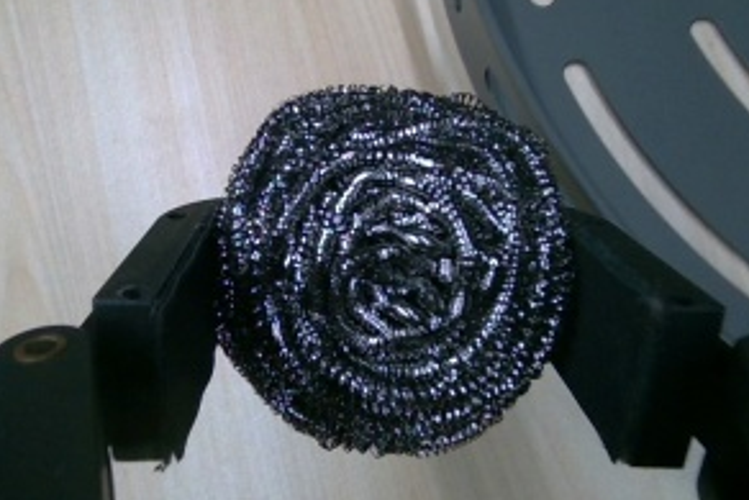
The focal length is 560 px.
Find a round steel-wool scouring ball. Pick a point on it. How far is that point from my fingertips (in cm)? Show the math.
Where the fingertips would meet: at (366, 229), depth ≈ 11.2 cm
Round steel-wool scouring ball: at (396, 262), depth ≈ 6.5 cm
Forward = object depth - fingertip depth = 6.5 - 11.2 = -4.7 cm
Right of the fingertips ≈ 0.0 cm
Down from the fingertips ≈ 0.1 cm
Total distance = √(forward² + right² + down²) = √((-4.7)² + 0.0² + 0.1²) = 4.7 cm
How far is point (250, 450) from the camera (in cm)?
17.3
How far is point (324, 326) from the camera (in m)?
0.066
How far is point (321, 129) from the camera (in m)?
0.069
